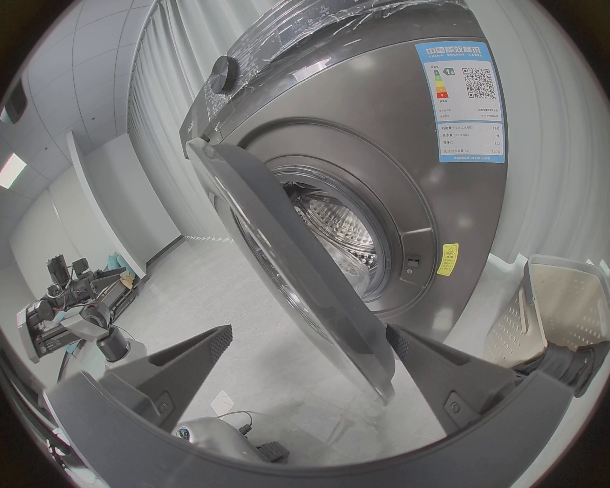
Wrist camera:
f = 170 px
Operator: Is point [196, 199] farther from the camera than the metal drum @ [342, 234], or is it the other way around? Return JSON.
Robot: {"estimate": "point [196, 199]"}
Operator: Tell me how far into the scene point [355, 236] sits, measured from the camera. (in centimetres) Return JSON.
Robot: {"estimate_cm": 58.2}
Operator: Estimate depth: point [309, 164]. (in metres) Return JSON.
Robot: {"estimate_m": 0.212}
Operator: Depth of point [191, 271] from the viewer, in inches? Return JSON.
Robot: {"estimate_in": 64.4}
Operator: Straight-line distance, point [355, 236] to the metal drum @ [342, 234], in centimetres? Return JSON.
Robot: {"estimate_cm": 4.9}
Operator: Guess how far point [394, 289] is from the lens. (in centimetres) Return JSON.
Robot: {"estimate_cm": 25.9}
